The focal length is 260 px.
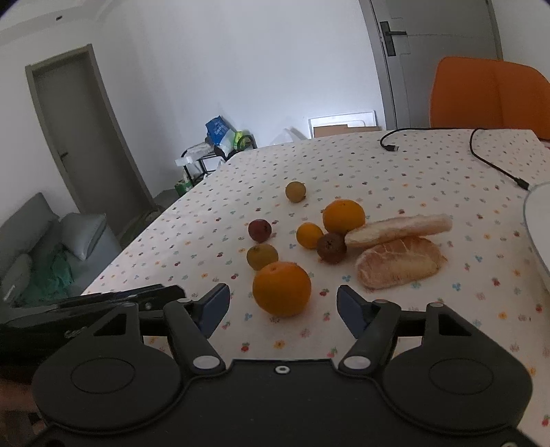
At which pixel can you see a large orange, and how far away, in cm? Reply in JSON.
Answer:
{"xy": [281, 287], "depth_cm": 16.7}

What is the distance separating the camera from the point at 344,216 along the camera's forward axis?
219mm

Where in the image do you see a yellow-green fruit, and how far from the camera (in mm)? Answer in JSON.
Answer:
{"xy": [261, 256], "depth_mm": 219}

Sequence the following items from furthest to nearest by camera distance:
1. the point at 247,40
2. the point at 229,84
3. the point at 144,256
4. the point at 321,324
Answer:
the point at 229,84 > the point at 247,40 > the point at 144,256 > the point at 321,324

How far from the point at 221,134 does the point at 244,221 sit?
1.618m

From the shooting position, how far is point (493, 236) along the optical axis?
0.174 m

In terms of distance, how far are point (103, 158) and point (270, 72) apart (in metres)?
1.791

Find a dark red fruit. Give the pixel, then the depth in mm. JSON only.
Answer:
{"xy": [259, 230], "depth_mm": 261}

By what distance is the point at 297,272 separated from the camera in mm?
173

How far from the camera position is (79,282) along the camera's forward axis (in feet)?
3.603

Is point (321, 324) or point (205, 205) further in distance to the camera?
point (205, 205)

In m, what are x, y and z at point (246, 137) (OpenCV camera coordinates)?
(-0.268, -0.669, 1.815)

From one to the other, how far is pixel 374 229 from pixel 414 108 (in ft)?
5.000

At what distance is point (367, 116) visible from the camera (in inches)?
57.62

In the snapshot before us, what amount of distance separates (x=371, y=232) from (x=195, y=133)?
2173mm

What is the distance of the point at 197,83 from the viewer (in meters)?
1.732

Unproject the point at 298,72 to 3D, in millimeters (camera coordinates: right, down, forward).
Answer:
(105, -1014, 1464)

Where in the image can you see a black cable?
(494,165)

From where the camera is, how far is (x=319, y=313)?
0.574 feet

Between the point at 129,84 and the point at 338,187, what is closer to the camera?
the point at 338,187

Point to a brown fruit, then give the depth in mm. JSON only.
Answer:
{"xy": [331, 248], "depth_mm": 206}

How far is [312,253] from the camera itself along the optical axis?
0.232 meters
